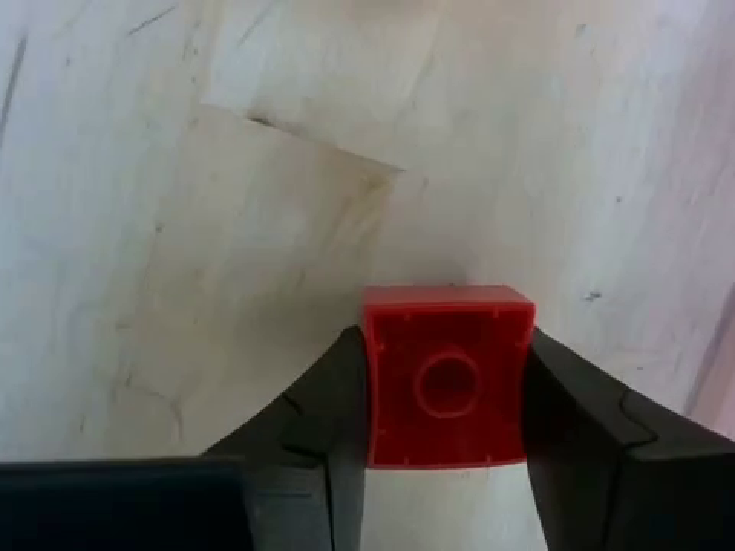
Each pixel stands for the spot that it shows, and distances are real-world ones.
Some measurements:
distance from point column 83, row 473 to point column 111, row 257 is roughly 8.1 centimeters
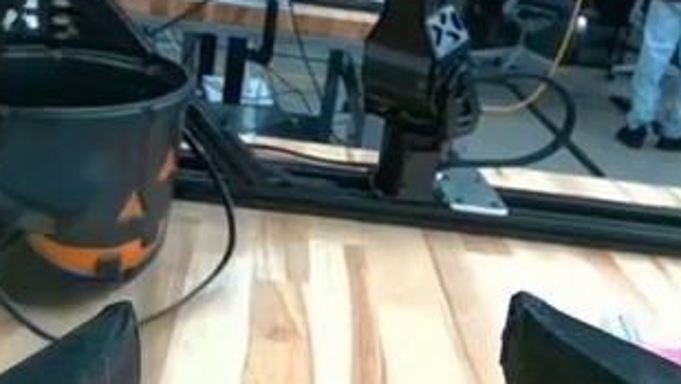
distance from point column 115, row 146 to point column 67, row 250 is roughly 6.8 centimeters
